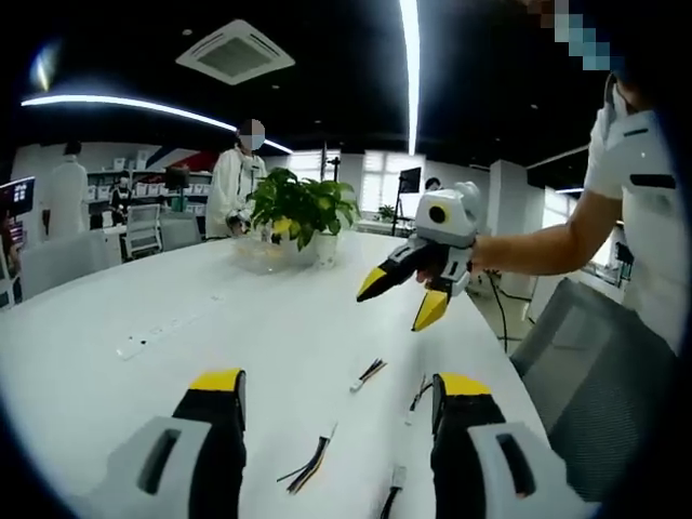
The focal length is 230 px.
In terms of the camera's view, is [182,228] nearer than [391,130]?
Yes

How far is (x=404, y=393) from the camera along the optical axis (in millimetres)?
248

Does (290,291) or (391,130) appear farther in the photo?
(391,130)

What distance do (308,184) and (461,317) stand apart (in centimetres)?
59.0

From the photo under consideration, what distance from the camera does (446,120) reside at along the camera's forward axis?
3.144 meters

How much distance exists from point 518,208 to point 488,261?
17.823ft

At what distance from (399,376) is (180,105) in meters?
4.539

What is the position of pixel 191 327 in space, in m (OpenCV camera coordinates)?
(-0.265, 0.102, 0.329)

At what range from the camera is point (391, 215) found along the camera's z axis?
4.235 m

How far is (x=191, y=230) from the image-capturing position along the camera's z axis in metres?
2.224

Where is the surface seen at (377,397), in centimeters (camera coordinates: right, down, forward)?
(4.2, 15.3, 24.1)

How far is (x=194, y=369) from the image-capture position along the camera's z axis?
9.27 inches

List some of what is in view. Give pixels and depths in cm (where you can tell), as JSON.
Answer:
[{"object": "flush power strip", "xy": [141, 344]}, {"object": "white plug", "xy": [368, 375], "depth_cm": 27.7}, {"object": "potted plant", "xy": [301, 211], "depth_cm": 68.3}, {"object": "glass dish", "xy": [257, 255]}, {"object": "white table", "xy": [195, 324], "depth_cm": 33.7}, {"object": "grey mesh chair", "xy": [600, 373]}]

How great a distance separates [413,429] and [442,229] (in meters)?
0.236

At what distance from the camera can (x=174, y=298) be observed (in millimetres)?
414

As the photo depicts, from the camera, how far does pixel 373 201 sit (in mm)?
5660

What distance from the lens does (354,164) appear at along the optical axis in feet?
18.602

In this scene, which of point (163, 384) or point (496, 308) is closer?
point (163, 384)
